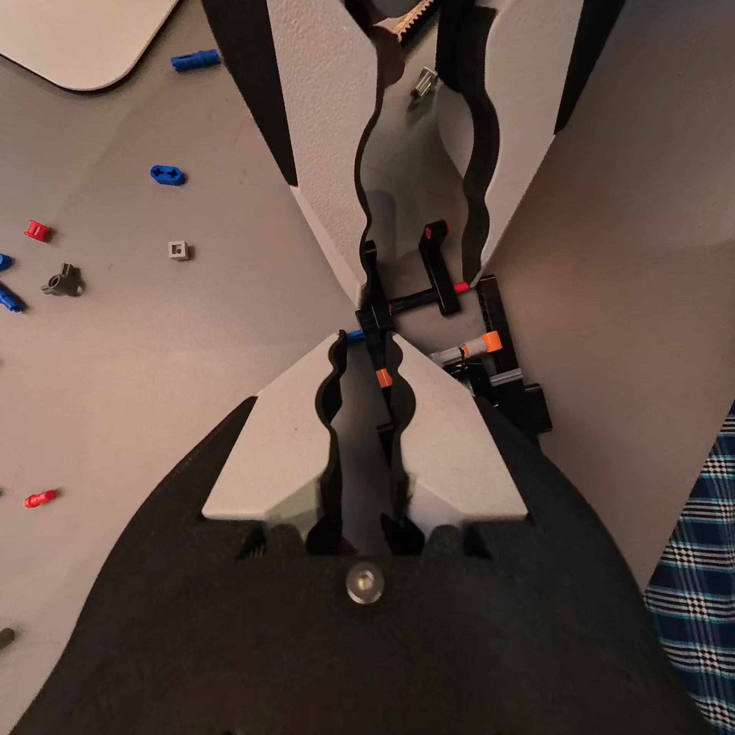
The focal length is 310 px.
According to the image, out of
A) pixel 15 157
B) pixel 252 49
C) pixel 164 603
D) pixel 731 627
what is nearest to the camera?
pixel 164 603

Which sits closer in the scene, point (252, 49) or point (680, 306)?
point (252, 49)

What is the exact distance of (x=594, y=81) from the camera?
166 mm

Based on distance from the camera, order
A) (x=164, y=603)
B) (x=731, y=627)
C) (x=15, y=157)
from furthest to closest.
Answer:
1. (x=15, y=157)
2. (x=731, y=627)
3. (x=164, y=603)

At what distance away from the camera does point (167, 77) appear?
16.4 centimetres

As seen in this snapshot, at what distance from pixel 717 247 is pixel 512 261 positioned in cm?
10.7

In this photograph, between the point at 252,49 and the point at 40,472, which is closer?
the point at 252,49

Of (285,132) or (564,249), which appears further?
(564,249)

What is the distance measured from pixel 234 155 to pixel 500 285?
0.154 meters

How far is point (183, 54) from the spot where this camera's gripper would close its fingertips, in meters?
0.180

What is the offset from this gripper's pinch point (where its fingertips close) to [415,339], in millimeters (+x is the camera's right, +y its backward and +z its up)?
(24, -4, -1)

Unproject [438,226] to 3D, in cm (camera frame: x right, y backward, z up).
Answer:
(3.3, -14.5, 6.6)

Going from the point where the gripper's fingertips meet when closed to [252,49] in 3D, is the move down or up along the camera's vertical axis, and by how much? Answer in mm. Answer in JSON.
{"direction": "up", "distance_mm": 59}

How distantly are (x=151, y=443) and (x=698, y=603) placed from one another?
0.265 metres

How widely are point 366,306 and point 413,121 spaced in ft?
0.345

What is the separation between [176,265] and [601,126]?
0.235 m

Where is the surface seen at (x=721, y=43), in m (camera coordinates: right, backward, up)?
(0.193, -0.168, 0.176)

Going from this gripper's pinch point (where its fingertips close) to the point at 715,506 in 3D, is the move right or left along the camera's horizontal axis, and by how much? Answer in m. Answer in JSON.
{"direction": "right", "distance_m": 0.166}

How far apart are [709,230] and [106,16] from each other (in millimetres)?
335

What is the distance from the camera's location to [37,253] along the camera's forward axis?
0.156 metres

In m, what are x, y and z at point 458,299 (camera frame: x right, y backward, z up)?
(0.044, -0.151, 0.033)

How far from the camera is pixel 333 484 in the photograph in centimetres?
7.3

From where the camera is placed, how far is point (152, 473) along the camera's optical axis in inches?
5.85

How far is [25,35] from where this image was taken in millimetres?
161

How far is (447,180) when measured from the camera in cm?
16.2

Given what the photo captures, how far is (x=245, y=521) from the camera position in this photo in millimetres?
62

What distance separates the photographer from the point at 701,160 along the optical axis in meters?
0.163
